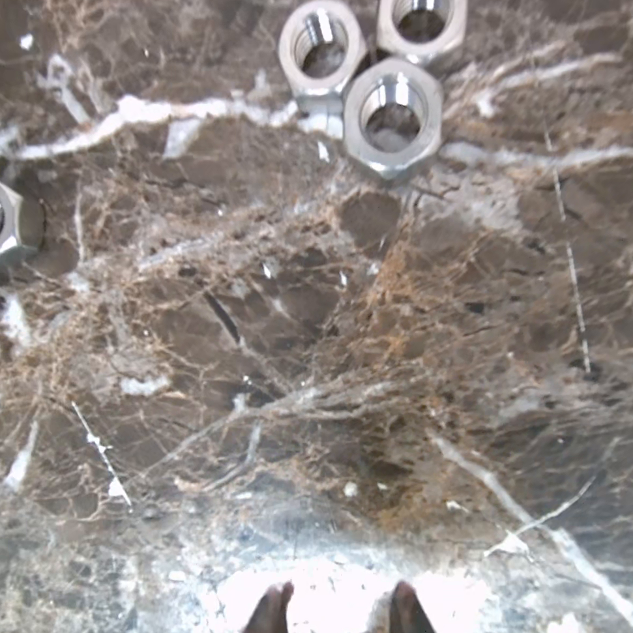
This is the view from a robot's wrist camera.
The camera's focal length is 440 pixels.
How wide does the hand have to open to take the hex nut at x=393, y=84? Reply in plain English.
Close to 23mm.
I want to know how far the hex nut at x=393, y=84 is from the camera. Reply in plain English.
About 107mm from the camera.
